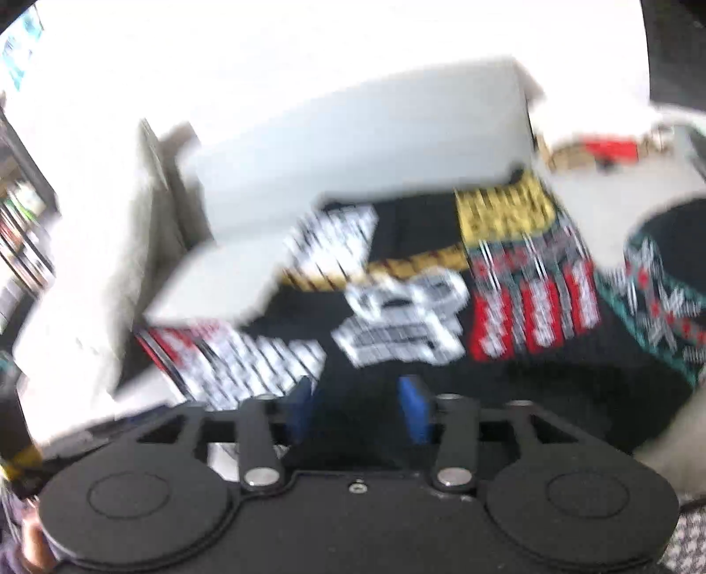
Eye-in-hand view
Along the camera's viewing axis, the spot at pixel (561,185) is 40 cm out.
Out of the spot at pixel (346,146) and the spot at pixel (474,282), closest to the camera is the spot at pixel (474,282).
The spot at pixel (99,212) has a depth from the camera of 70 cm.
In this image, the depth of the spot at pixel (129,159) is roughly 69 cm.
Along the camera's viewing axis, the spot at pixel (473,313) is 36 cm out.
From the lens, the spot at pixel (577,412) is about 23 cm away.
